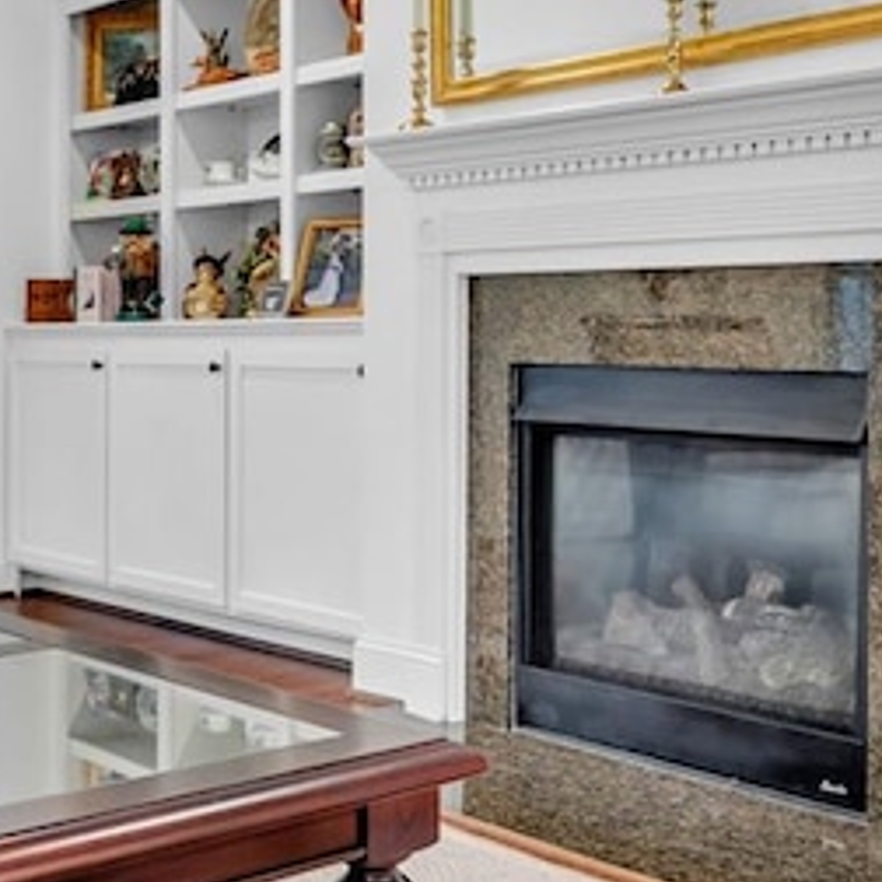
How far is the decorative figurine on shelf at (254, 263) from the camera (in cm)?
499.6
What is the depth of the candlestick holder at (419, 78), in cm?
380.5
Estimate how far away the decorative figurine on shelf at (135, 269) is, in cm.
537.1
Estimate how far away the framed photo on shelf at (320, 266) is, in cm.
459.4
